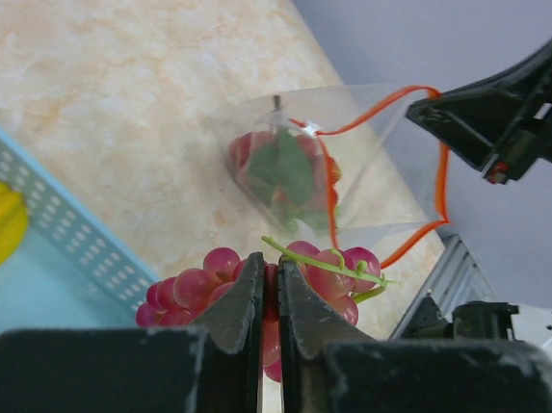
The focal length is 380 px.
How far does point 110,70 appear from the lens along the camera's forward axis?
1.409 feet

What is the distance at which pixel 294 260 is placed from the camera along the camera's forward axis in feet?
0.492

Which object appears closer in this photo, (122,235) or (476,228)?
(122,235)

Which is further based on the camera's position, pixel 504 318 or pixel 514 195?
pixel 514 195

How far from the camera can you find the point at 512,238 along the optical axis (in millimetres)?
730

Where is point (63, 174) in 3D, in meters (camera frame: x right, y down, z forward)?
(-0.203, -0.030, 0.354)

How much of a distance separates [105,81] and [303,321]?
42.5 cm

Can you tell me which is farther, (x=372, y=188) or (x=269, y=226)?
(x=372, y=188)

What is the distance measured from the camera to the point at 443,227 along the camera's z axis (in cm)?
79.7

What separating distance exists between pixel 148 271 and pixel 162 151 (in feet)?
0.619

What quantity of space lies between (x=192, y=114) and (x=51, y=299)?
0.273 meters

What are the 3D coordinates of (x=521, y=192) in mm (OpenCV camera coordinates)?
(449, -26, 688)

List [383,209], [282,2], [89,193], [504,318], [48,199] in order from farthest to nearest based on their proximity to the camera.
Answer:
[282,2]
[383,209]
[504,318]
[89,193]
[48,199]

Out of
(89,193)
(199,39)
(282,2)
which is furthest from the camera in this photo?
(282,2)

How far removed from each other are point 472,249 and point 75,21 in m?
0.794

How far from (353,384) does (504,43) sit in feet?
2.437

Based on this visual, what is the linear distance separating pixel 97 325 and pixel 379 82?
669 mm

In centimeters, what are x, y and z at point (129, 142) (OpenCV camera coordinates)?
(-16.0, -6.9, 41.0)

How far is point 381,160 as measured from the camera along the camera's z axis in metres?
0.723

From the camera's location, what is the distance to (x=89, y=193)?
0.363 metres

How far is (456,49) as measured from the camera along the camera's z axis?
65.8cm

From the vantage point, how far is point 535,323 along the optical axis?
1.455 ft

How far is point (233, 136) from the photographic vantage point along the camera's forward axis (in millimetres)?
509
